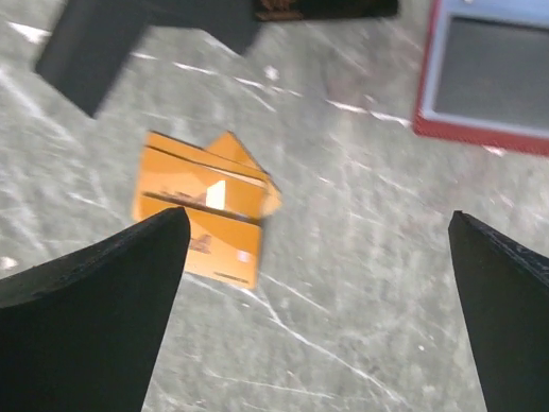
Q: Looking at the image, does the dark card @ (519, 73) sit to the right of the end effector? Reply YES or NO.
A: YES
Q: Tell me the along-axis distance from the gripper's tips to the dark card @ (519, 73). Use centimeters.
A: approximately 11.7 centimeters
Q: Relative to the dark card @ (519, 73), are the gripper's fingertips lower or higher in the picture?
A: lower
